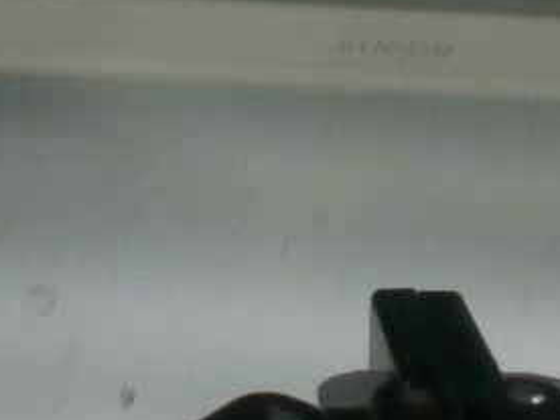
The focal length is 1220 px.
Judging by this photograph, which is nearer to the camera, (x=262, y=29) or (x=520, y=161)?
(x=262, y=29)

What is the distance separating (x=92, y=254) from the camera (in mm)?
492

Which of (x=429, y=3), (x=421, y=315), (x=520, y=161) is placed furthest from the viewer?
(x=520, y=161)

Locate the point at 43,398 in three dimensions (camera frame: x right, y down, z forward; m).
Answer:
(-0.090, 0.072, 0.467)

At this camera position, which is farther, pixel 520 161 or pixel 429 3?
pixel 520 161

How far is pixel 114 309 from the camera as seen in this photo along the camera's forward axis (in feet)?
1.589

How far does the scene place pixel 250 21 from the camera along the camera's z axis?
0.447 m

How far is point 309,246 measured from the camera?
0.505 m

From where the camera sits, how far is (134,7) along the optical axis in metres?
0.438

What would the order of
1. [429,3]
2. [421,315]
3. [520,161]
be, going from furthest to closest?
[520,161] → [429,3] → [421,315]

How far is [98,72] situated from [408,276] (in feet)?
0.494

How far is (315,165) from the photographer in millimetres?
520

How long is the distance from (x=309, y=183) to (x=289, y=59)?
6.7 cm

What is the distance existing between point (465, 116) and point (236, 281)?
0.420 ft

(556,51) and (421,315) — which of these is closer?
(421,315)

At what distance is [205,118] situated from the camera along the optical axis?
522 millimetres

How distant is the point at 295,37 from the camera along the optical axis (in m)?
0.457

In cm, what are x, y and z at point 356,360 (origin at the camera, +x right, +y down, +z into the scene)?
(3.0, 5.9, 48.8)

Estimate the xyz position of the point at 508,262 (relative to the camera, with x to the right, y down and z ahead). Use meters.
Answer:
(0.093, 0.021, 0.513)

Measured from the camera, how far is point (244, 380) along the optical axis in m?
0.480

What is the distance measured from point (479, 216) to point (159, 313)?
0.463 feet

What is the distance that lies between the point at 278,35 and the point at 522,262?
14.5cm

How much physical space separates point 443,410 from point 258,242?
1.218 ft
